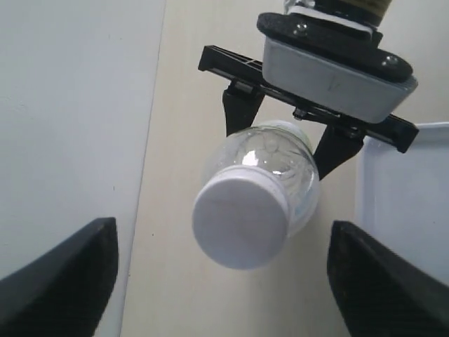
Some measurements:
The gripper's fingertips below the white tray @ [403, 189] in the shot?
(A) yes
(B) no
A
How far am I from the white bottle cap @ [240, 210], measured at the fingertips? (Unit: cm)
1.3 centimeters
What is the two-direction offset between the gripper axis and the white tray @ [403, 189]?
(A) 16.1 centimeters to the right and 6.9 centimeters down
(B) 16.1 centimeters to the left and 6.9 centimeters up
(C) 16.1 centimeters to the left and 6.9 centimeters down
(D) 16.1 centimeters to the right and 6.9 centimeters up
A
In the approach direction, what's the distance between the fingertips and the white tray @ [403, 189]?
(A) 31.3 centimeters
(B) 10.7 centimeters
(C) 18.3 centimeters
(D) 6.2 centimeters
C
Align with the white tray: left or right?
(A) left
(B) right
B
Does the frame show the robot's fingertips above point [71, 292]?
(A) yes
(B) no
A
